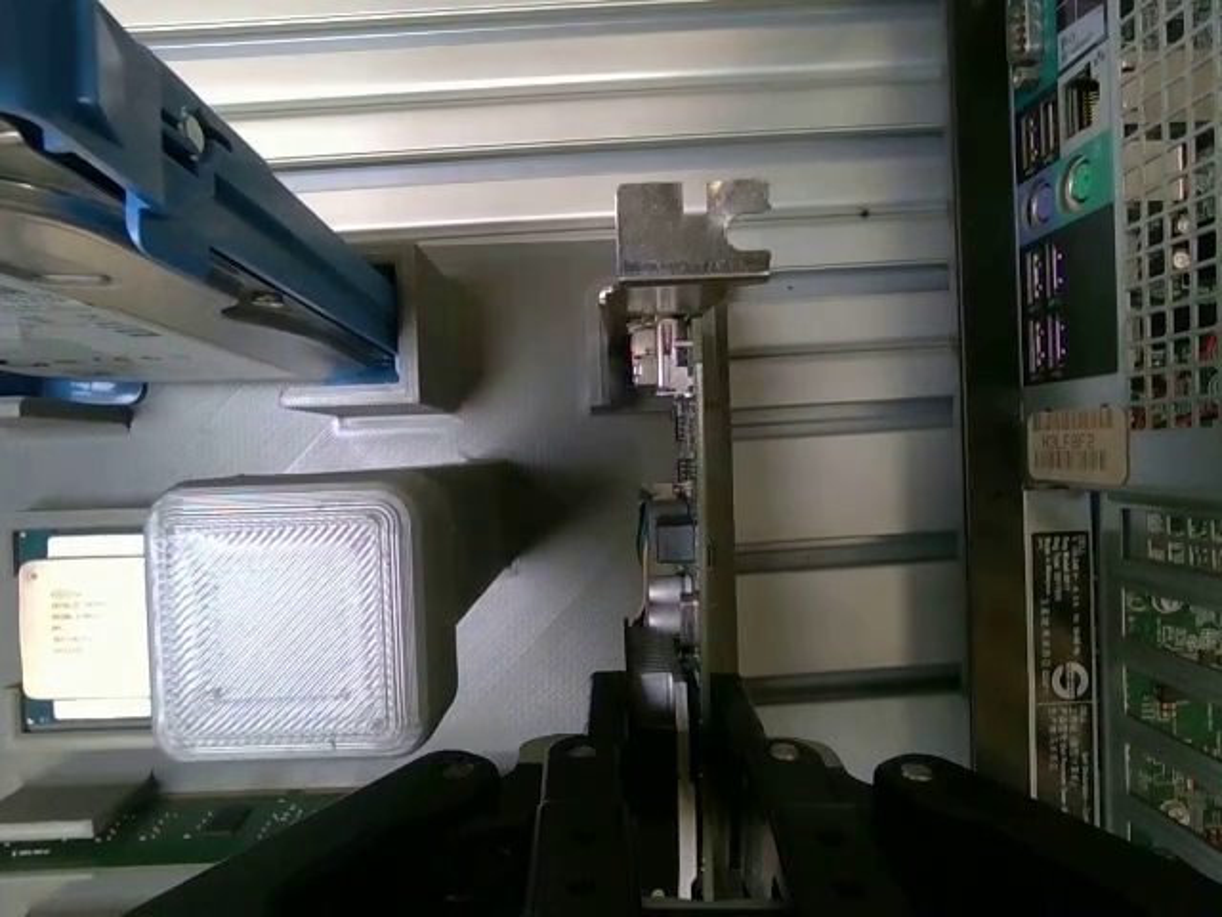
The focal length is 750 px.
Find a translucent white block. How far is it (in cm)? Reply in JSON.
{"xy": [296, 619], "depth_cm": 7.1}
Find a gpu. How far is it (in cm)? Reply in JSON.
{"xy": [711, 480], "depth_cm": 14.0}
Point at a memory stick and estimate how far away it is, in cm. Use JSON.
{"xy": [174, 824], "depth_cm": 19.8}
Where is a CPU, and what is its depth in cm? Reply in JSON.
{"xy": [77, 633], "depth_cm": 19.4}
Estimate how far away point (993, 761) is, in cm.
20.4
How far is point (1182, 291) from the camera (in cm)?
14.3
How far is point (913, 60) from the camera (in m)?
0.22
